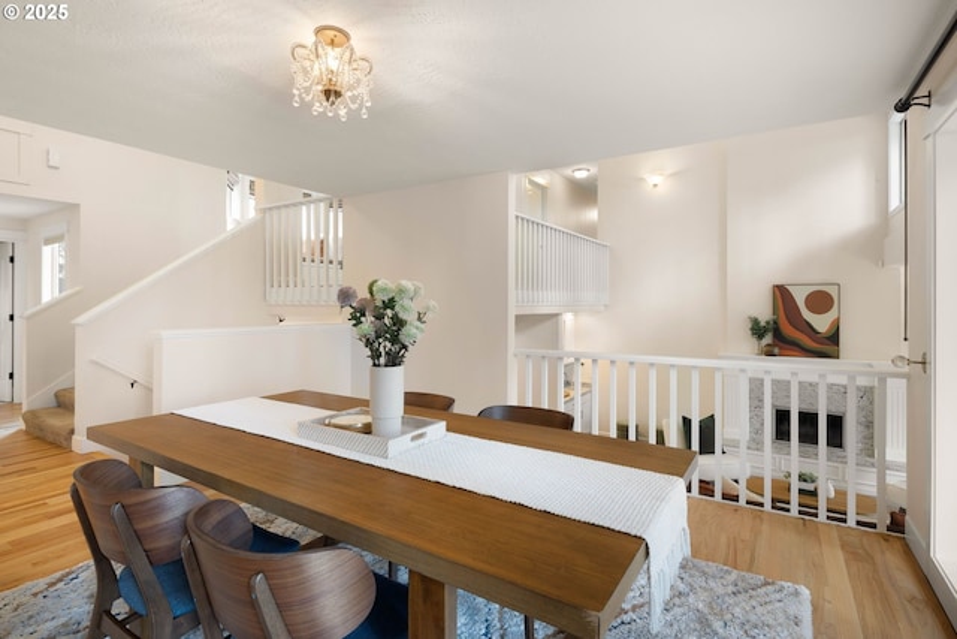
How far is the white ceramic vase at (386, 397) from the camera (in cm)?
160.3
